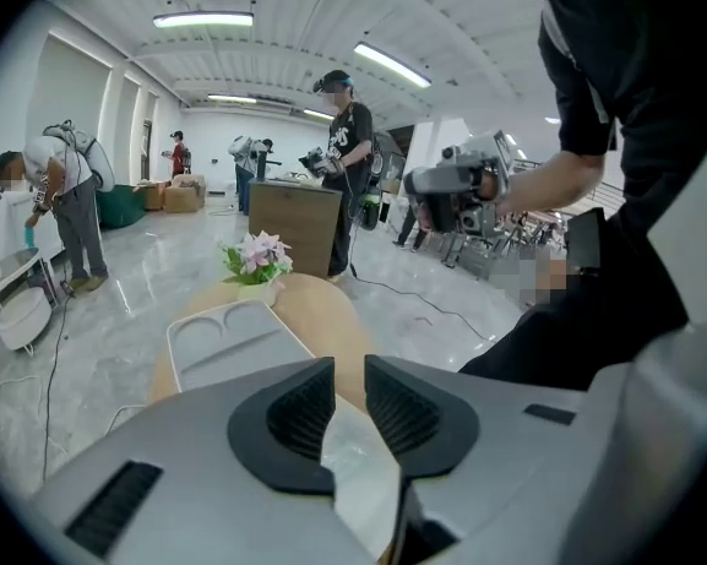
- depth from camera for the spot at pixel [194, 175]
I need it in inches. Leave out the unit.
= 99
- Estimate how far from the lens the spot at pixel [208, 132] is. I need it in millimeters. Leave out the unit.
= 3235
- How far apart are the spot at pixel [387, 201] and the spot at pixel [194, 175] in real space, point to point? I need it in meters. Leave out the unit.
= 4.10
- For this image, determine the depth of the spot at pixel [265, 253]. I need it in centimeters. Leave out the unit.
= 44
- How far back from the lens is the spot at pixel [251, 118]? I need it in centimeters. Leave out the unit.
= 353
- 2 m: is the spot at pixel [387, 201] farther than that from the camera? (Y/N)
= Y
